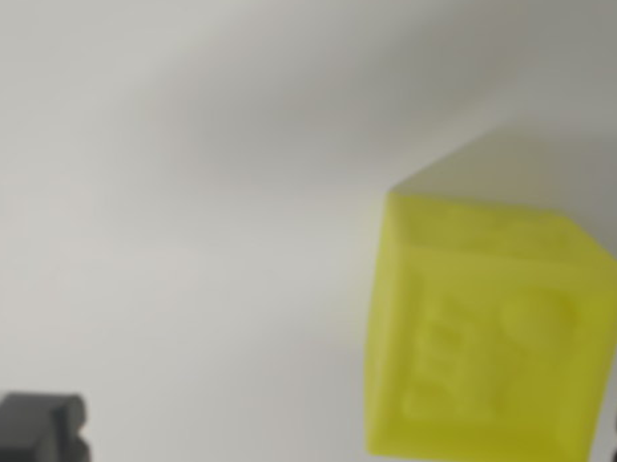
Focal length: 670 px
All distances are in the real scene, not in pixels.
Q1. Pixel (60, 21) from pixel (571, 53), distance? Answer in a sentence.
A1. The distance of pixel (60, 21) from pixel (571, 53) is about 137 millimetres.

Q2. Estimate how far pixel (599, 179) lies from pixel (53, 36) in the physical scene. Answer in a sentence.
A2. Measured point to point, pixel (53, 36) and pixel (599, 179) are 156 millimetres apart.

Q3. Does the camera see pixel (571, 53) at a greater distance than pixel (136, 323)?
A3. No.

Q4. Report the point-to-point distance between pixel (592, 126) and pixel (176, 197). Answer in a sentence.
A4. Measured in 3D, the distance from pixel (592, 126) to pixel (176, 197) is 120 millimetres.

